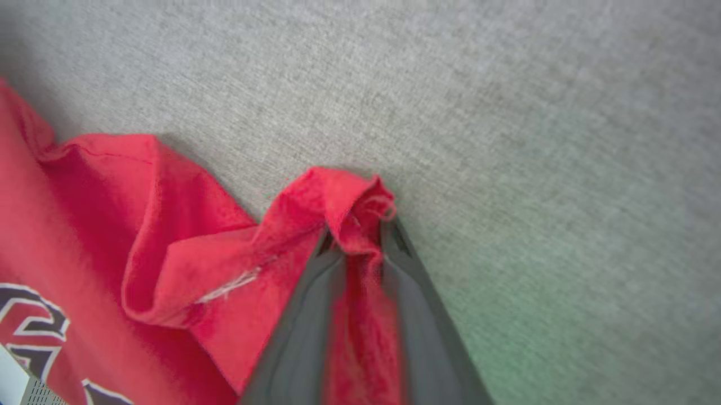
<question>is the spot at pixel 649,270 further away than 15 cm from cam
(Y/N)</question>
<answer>N</answer>
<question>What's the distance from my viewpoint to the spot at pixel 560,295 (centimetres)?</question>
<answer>8.5 cm</answer>
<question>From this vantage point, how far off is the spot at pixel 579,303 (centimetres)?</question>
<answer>8.4 cm</answer>
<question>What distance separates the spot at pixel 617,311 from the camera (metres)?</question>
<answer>0.081 m</answer>
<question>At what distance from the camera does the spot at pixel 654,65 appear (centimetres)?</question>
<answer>7.2 cm</answer>
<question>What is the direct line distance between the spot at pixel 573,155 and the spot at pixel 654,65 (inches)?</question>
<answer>1.3 in</answer>
